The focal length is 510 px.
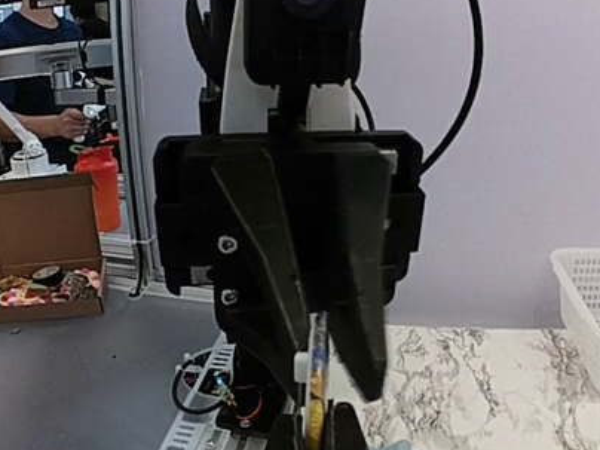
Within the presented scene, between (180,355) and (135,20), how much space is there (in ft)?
1.573

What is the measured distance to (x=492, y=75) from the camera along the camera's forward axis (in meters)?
0.640

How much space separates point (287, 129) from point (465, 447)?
453 millimetres

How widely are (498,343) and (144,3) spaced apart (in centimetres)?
70.0

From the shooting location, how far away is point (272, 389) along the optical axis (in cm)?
57.8

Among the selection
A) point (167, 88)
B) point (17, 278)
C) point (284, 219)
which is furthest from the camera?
point (17, 278)

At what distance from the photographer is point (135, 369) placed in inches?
24.64

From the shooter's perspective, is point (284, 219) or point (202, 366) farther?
point (202, 366)

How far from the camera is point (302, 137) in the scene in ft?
0.625

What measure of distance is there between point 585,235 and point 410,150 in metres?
0.656

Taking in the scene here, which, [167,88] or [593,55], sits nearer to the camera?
[593,55]

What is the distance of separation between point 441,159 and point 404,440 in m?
0.388

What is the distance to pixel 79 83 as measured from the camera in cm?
87.7

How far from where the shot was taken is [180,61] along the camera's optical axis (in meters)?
0.696

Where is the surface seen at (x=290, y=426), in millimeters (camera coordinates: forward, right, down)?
(88, -2, 36)

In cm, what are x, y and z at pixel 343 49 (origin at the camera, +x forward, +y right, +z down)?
(15.6, 1.4, -5.5)

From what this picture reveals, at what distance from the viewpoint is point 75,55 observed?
0.854 metres

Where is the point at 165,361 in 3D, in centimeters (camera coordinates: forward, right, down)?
(64.7, -17.6, 18.2)

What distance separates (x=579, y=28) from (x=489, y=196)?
0.900ft

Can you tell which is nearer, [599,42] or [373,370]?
[373,370]

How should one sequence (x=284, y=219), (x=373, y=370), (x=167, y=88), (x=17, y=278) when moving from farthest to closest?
(x=17, y=278)
(x=167, y=88)
(x=284, y=219)
(x=373, y=370)

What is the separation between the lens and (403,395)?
58.8 centimetres

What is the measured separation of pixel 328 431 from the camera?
0.088 m
